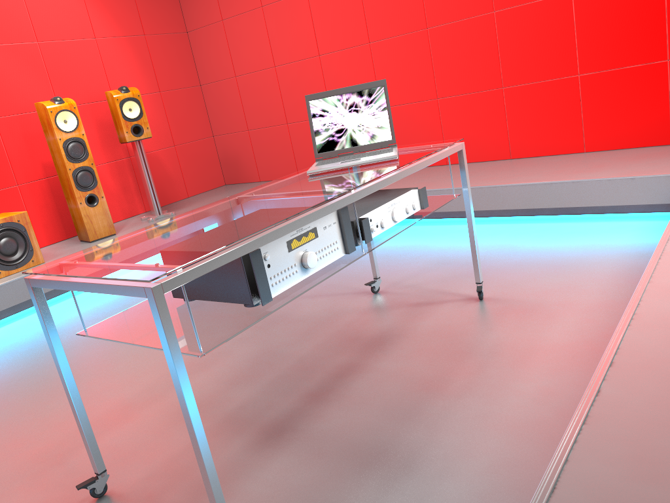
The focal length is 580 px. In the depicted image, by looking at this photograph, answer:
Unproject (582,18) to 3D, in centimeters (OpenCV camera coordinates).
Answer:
(153, -144, 359)

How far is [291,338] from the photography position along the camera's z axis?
2500mm

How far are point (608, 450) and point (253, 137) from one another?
15.9ft

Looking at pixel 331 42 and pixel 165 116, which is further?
pixel 165 116

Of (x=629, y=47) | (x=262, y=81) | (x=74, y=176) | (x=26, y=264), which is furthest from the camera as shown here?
(x=262, y=81)

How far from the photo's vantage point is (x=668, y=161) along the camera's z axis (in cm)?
315

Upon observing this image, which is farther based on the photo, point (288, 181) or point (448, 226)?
point (448, 226)

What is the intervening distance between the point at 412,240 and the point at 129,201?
9.06ft

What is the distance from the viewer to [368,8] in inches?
173

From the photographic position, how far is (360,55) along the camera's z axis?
457 cm

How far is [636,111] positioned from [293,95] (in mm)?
2730

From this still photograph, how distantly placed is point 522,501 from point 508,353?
724 mm

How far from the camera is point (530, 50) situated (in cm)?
383

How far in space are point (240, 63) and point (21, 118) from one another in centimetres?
191

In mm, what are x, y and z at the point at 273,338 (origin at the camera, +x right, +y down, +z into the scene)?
(-268, 379, 2538)

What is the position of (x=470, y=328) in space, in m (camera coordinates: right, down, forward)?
(0.53, 0.30, 2.25)

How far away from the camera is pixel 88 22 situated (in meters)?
4.76

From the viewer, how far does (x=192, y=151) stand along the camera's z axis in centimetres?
562

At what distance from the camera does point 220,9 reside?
523 centimetres

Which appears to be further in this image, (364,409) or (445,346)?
(445,346)

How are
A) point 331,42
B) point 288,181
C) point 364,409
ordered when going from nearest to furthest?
point 364,409 → point 288,181 → point 331,42

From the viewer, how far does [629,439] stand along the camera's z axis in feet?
3.59

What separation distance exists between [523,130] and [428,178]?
728mm
